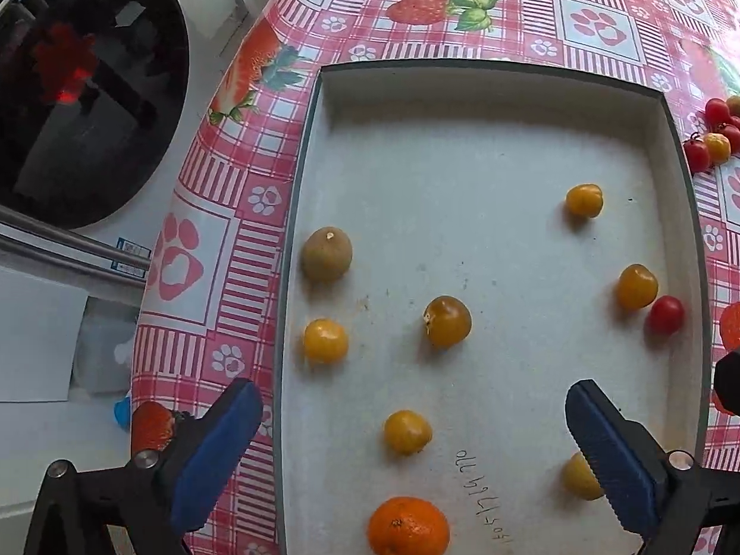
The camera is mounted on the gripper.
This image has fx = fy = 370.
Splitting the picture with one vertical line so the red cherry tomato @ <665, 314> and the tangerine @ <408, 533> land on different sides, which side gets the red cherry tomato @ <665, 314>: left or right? right
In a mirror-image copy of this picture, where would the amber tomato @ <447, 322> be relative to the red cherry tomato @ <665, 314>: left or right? right
